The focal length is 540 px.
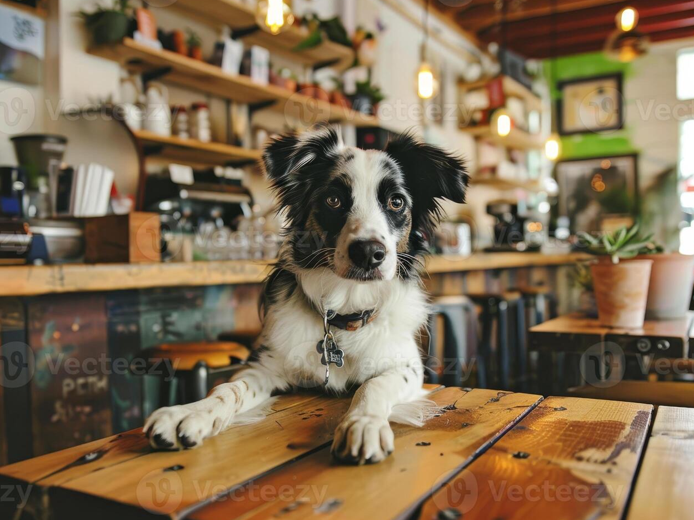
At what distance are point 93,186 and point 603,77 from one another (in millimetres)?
8239

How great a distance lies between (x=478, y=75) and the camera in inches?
278

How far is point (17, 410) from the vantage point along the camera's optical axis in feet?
5.53

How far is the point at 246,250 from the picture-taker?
280cm

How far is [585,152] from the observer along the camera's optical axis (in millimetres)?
8620

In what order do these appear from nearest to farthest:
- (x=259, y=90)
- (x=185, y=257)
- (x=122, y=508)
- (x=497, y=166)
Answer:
(x=122, y=508), (x=185, y=257), (x=259, y=90), (x=497, y=166)

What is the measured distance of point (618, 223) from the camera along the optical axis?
8.39m

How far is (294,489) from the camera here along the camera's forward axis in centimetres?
72

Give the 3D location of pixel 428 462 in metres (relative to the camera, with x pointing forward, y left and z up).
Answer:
(0.81, -0.12, -0.30)

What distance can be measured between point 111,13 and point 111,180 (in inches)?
36.7

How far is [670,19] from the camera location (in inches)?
279

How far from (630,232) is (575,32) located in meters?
6.84

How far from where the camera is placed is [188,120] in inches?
134

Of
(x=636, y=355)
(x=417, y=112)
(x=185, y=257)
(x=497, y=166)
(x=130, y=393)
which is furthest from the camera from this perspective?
(x=497, y=166)

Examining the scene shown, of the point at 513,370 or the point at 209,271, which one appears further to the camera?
the point at 513,370

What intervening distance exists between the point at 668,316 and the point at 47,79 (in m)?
3.14

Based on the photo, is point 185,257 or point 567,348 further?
point 185,257

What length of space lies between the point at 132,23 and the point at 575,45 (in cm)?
718

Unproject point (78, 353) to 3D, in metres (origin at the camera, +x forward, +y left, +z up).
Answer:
(1.87, 0.93, -0.32)

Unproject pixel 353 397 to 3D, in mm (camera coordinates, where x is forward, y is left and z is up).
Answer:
(1175, -13, -299)

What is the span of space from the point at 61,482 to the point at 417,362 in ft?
2.87

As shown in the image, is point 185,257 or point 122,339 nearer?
point 122,339

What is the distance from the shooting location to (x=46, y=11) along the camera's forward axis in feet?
9.23
